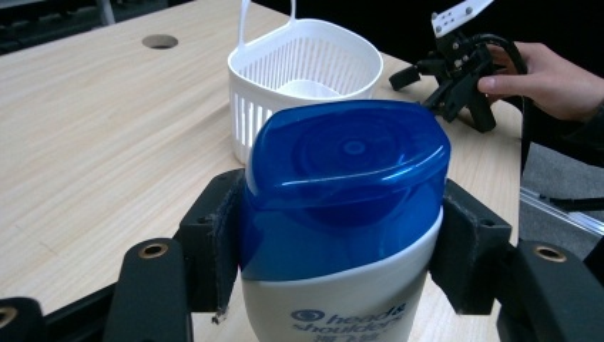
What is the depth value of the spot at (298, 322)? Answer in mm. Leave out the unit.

82

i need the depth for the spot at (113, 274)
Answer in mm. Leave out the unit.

218

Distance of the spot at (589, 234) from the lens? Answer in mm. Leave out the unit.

1224

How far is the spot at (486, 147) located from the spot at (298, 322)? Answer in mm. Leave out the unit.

408

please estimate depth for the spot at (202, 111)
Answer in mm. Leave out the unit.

356

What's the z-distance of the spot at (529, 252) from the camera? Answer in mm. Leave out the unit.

65

